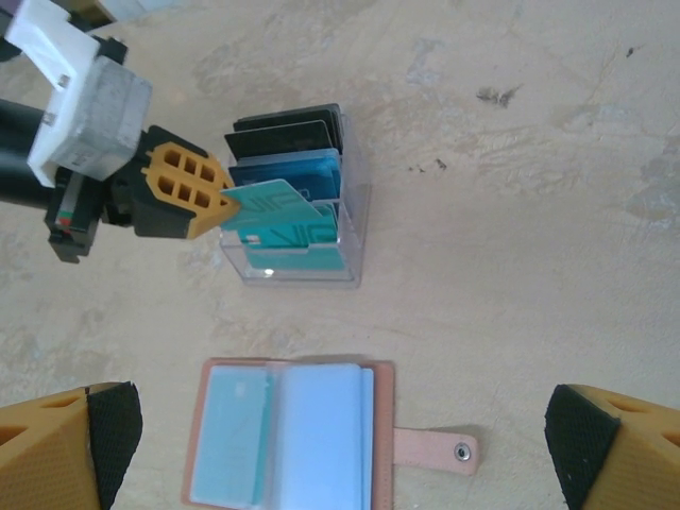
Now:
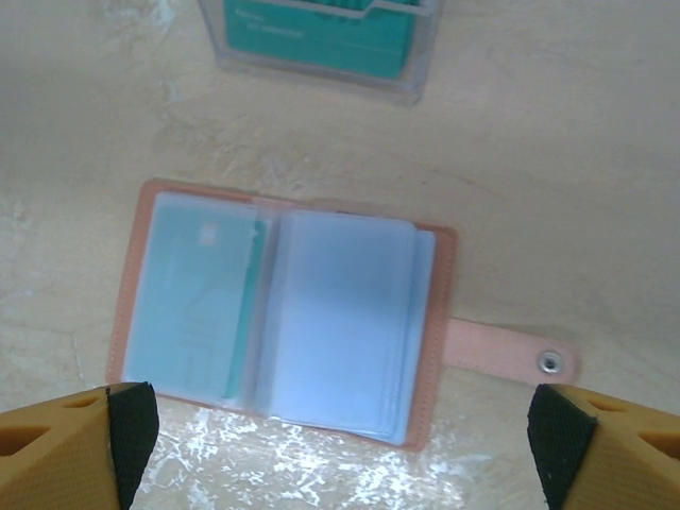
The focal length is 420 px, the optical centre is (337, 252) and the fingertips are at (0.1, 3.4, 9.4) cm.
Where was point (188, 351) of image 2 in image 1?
[229, 471]
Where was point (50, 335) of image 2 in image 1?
[150, 471]
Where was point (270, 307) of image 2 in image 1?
[278, 433]
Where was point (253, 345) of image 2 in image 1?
[269, 463]
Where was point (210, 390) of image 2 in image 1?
[243, 499]
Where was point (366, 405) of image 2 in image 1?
[341, 497]
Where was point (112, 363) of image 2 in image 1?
[184, 487]
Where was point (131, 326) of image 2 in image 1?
[196, 458]
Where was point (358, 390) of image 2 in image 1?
[335, 486]
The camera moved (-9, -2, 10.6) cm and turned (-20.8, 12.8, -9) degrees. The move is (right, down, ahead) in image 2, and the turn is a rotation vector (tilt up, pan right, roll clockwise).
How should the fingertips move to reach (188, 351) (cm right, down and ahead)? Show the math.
In image 1: (229, 471)
Lens distortion: small
Corrected for the turn = (229, 471) rotated by (20.8, -12.8, 9) degrees = (117, 287)
Parallax in x = 117 - 188 = -71 px
Pixels from centre = 117 - 337 = -220 px
Depth = (focal length · move right - pixels from centre · move ahead) / parallax = (420 · (-9) - (-220) · 10.6) / (-71) = (-3780 - (-2332)) / (-71) = -1448 / (-71) = 20.4 cm
Right of the camera = (x - centre x) · depth / focal length = (188 - 337) · 20.4 / 420 = -7.2 cm
Down from the camera = (y - centre y) · depth / focal length = (351 - 252) · 20.4 / 420 = 4.8 cm
Offset = (right, down, depth) - fingertips = (-7.2, 4.8, 20.4) - (0.1, 3.4, 9.4) = (-7.3, 1.4, 11.0) cm
Is that point where the fingertips would close? no
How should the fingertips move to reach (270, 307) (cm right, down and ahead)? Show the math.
In image 1: (278, 433)
Lens distortion: small
Corrected for the turn = (278, 433) rotated by (20.8, -12.8, 9) degrees = (170, 258)
Parallax in x = 170 - 270 = -100 px
Pixels from centre = 170 - 337 = -167 px
Depth = (focal length · move right - pixels from centre · move ahead) / parallax = (420 · (-9) - (-167) · 10.6) / (-100) = (-3780 - (-1770.2)) / (-100) = -2009.8 / (-100) = 20.1 cm
Right of the camera = (x - centre x) · depth / focal length = (270 - 337) · 20.1 / 420 = -3.2 cm
Down from the camera = (y - centre y) · depth / focal length = (307 - 252) · 20.1 / 420 = 2.6 cm
Offset = (right, down, depth) - fingertips = (-3.2, 2.6, 20.1) - (0.1, 3.4, 9.4) = (-3.3, -0.8, 10.7) cm
Is that point where the fingertips would close? no
